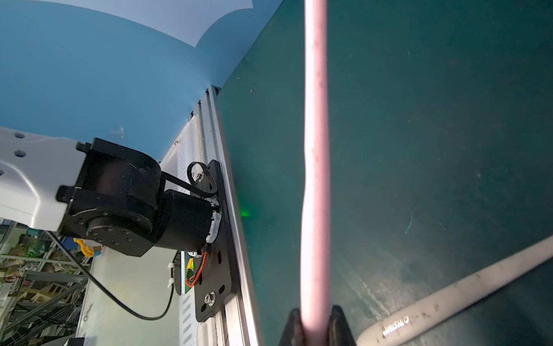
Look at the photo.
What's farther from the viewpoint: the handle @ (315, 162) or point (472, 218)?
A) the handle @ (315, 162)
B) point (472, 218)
B
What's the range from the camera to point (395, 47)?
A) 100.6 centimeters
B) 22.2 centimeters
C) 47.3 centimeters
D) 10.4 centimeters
B
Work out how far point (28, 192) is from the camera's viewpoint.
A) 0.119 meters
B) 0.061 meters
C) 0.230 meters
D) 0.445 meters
C
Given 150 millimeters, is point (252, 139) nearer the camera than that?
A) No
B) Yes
A
